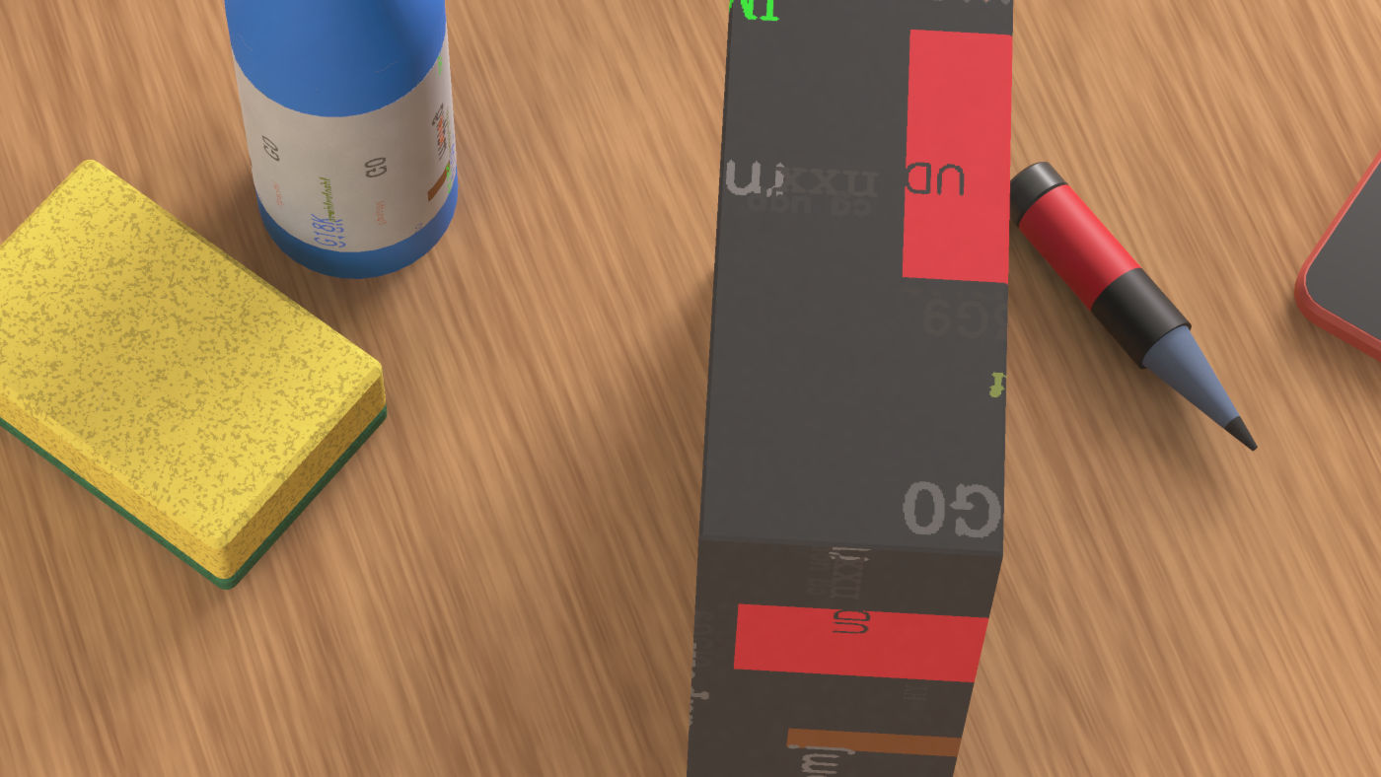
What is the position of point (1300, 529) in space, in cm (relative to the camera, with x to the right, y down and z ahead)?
(15.6, 3.6, 97.6)

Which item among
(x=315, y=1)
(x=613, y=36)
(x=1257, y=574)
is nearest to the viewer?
(x=315, y=1)

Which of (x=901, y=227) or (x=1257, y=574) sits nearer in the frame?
(x=901, y=227)

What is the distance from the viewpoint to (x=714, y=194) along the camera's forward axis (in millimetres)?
1016

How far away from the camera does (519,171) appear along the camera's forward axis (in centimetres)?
101.8

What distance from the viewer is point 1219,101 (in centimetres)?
103.2

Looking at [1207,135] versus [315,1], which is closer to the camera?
[315,1]

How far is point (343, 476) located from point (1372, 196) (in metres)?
0.281

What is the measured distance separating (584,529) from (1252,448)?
17.2 centimetres

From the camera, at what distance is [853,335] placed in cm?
78.1

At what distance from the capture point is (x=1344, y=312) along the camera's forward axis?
39.17 inches

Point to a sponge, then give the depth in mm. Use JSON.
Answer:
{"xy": [173, 375], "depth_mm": 958}

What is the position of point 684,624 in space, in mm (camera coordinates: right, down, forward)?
(-2, 60, 961)

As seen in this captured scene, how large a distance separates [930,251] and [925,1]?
6.1 centimetres

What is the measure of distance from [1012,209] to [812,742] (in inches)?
7.93

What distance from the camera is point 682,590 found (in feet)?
3.167

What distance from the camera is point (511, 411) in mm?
987

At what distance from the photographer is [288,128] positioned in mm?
938
